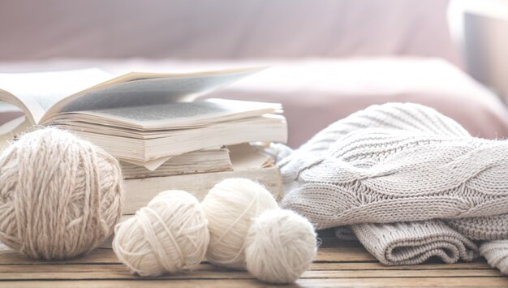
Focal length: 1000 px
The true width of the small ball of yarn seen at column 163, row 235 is 6.0 centimeters.
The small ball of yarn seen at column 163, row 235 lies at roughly 62.2 centimeters from the camera.
